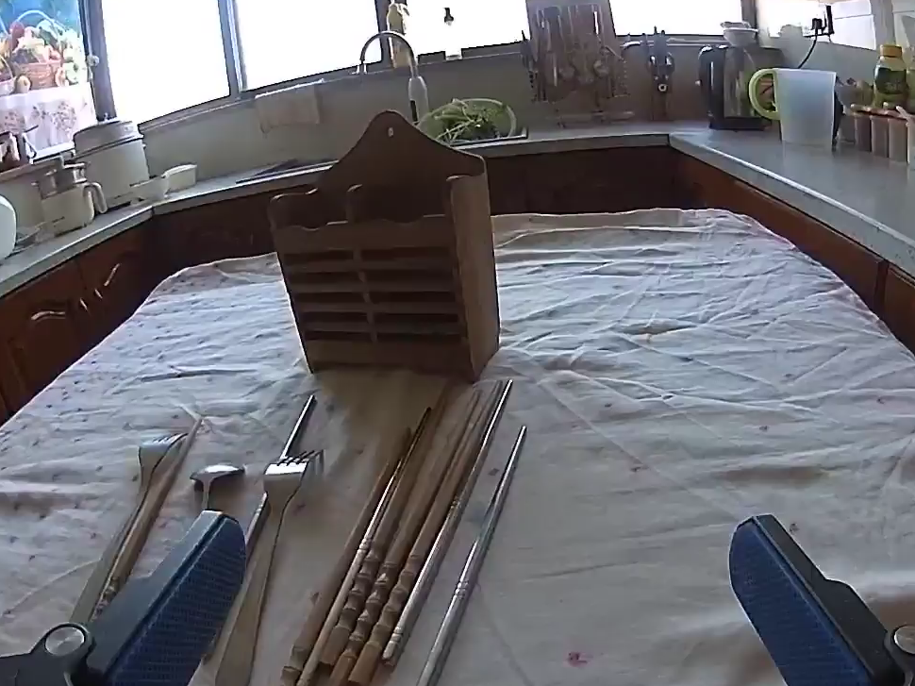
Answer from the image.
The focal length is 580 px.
Operator: how wide is the slatted wooden utensil holder at column 386, row 248, more than 40 centimeters?
[a] Yes
[b] No
Robot: b
Operator: For the slatted wooden utensil holder at column 386, row 248 and the white rice cooker at column 113, row 154, which is farther from the camera?
[a] the white rice cooker
[b] the slatted wooden utensil holder
Robot: a
Operator: distance from the slatted wooden utensil holder at column 386, row 248 to the white rice cooker at column 113, row 154?
[a] 341.3 centimeters
[b] 90.7 centimeters
[c] 46.8 centimeters
[d] 176.0 centimeters
Robot: d
